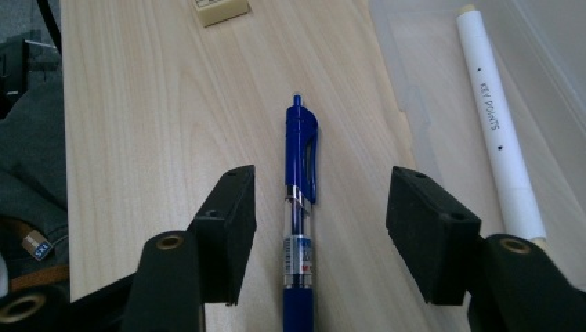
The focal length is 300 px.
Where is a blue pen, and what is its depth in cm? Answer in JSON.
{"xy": [301, 121], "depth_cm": 14.8}
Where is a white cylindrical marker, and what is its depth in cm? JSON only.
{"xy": [521, 216], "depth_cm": 12.1}
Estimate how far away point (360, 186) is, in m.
0.144
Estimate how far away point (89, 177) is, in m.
0.150
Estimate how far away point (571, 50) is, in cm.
17.6
